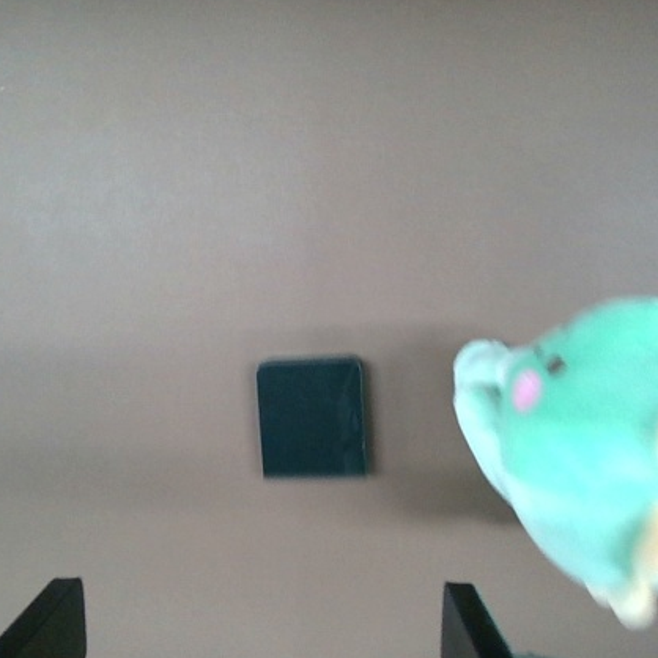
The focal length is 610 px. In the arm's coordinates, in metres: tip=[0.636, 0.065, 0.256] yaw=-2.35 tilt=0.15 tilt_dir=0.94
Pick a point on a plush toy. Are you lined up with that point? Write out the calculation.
Plush toy: pixel (617, 432)
Where the gripper would land: (343, 413)
Offset right in the picture ≈ 0.117 m
Offset up in the picture ≈ 0.028 m, ignoring height (the point only appears below the landing spot because of the viewpoint)
Picture right, in the arm's axes = (cos(yaw), sin(yaw)) = (cos(-2.35), sin(-2.35)) = (-0.703, -0.711)
Picture up, in the arm's axes = (-sin(yaw), cos(yaw)) = (0.711, -0.703)
Move = offset right × picture right + offset up × picture up = 0.117 × (-0.703, -0.711) + 0.028 × (0.711, -0.703) = (-0.062, -0.103) m
Target = tip + move = (0.636, 0.065) + (-0.062, -0.103) = (0.574, -0.038) m
Distance to move = √((-0.062)² + (-0.103)²) = 0.120 m
Lined up (within 0.02 m)? 0.120 ≥ 0.02, so no
